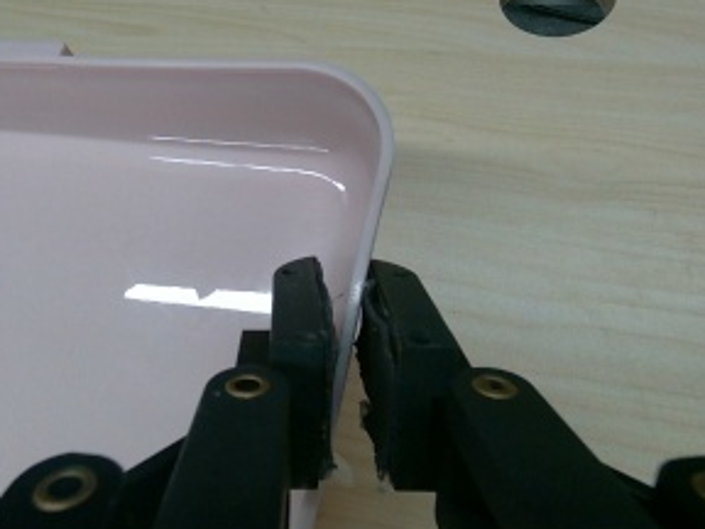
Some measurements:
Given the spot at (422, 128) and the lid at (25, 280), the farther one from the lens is the spot at (422, 128).
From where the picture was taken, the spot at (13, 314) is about 6.9 inches away.
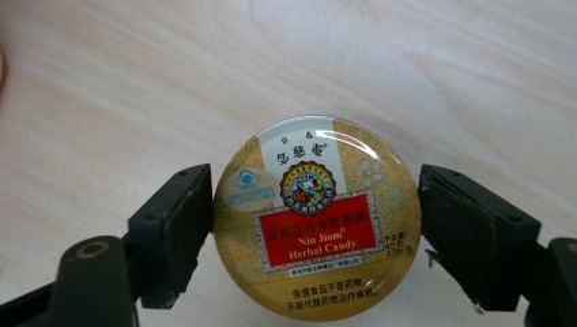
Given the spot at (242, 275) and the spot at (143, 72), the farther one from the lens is the spot at (143, 72).
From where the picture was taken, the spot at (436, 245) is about 3.3 inches away.
